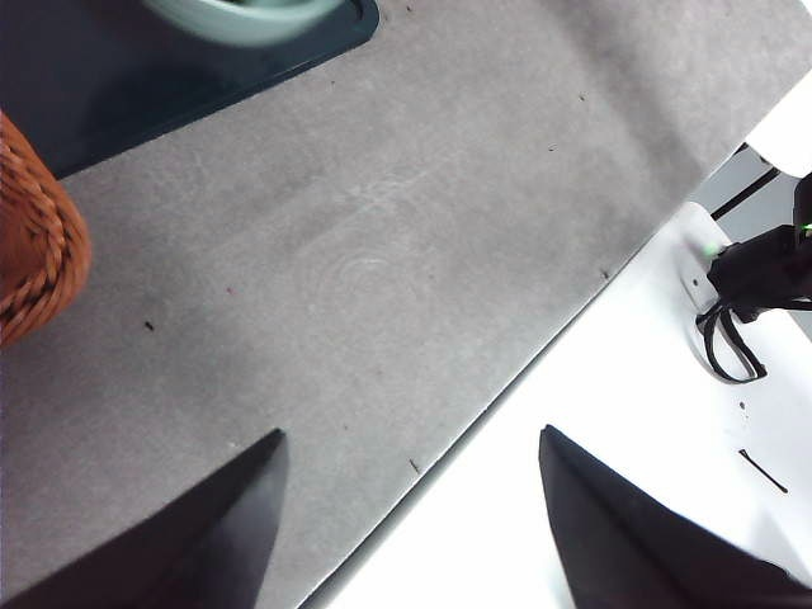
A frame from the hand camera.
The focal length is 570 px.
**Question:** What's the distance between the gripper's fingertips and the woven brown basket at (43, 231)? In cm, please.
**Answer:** About 18.3 cm from the woven brown basket at (43, 231).

